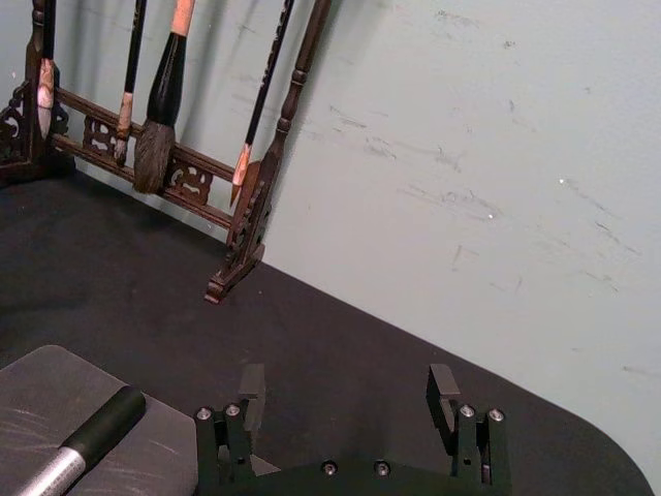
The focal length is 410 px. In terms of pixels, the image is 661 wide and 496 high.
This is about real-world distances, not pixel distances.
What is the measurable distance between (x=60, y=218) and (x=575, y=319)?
0.500 meters

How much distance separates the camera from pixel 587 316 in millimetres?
372

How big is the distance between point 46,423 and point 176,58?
27.2 cm

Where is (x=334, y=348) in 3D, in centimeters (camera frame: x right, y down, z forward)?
(0.5, 9.1, 36.7)

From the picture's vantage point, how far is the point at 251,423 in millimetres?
138

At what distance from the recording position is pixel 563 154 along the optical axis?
33.3cm

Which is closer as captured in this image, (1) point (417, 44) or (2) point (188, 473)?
(2) point (188, 473)

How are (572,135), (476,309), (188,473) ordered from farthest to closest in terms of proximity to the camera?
(476,309) → (572,135) → (188,473)

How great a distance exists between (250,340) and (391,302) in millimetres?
157

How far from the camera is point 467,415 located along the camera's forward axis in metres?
0.138

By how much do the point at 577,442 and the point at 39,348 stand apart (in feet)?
1.464

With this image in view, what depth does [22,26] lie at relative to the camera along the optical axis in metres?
0.446

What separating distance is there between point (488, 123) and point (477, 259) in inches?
4.88

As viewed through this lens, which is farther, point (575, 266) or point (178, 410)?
point (575, 266)

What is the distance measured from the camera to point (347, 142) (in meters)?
0.381

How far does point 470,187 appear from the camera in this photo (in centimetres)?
36.4

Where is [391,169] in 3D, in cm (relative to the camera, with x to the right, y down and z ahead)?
(5.9, -7.3, 37.8)

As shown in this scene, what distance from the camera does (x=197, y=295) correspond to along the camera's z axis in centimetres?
36.5

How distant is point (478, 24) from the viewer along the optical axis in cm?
31.9

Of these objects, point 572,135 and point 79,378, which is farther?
point 572,135

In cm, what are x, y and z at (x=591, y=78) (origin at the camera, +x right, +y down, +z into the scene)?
(20.3, -13.1, 31.0)

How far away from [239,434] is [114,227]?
1.130ft

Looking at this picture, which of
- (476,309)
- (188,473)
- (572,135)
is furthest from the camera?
(476,309)
